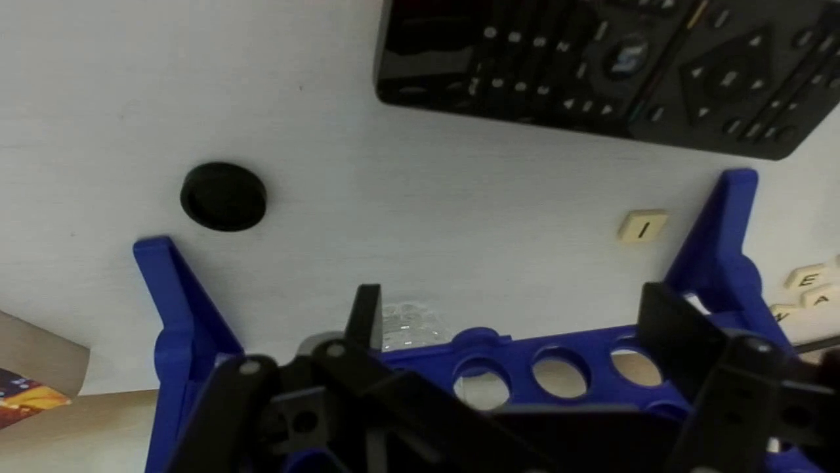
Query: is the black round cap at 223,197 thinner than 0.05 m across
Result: yep
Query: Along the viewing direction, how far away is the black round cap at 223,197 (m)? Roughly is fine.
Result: 0.19 m
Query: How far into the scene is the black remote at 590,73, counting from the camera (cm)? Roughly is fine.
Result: 15 cm
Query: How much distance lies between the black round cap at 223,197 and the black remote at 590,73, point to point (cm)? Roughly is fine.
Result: 14 cm
